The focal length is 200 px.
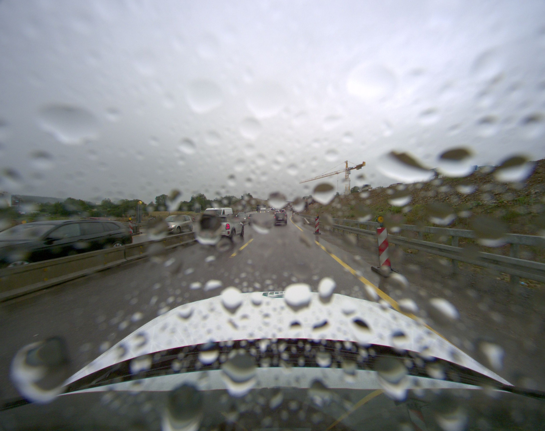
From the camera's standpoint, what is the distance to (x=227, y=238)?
35.3ft

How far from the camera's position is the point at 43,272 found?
14.6 feet

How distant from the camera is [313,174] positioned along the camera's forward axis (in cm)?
1525

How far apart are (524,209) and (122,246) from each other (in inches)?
623

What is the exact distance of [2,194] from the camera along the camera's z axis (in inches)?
361

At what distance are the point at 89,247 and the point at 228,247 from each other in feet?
18.7

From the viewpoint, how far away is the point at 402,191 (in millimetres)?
22647

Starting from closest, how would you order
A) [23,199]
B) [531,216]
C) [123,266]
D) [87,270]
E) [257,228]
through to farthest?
[87,270]
[123,266]
[531,216]
[23,199]
[257,228]

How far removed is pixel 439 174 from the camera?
23.8 metres

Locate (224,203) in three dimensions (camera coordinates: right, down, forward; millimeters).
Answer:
(-2778, -546, 10833)

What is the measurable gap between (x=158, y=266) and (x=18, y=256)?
4.89 meters

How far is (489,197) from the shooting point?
37.9 feet

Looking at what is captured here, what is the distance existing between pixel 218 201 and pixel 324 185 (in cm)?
810

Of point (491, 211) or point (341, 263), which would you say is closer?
point (341, 263)

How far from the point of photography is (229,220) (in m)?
10.9

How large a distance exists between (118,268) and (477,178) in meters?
20.6

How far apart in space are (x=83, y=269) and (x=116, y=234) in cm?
129

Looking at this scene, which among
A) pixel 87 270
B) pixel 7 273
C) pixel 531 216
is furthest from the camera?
pixel 531 216

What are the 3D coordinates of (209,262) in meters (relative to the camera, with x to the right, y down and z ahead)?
(-3.47, 2.47, 10.55)

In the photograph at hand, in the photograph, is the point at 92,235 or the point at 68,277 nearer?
the point at 68,277

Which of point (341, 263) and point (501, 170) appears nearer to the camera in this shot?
point (341, 263)

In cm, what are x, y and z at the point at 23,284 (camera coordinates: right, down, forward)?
(-512, 139, 413)

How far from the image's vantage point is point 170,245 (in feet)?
31.0
